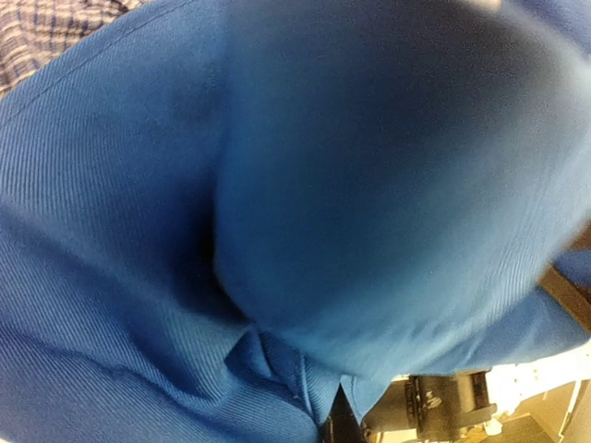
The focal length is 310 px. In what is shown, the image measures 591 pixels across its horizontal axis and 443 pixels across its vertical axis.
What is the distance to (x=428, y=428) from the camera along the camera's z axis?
0.844 feet

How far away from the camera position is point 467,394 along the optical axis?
0.249m

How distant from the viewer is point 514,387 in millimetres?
242

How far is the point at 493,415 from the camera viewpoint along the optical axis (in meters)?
0.234

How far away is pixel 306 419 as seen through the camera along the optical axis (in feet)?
0.219

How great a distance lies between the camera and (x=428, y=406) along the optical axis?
0.266 meters

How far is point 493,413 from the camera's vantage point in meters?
0.236

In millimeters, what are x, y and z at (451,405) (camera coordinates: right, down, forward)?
(150, 178, 252)

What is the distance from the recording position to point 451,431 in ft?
0.788

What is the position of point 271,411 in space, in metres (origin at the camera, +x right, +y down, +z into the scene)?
(-0.007, 0.045, 0.067)

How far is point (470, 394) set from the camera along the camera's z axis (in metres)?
0.249

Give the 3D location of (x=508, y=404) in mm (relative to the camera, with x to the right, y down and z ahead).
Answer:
(215, 184, 238)
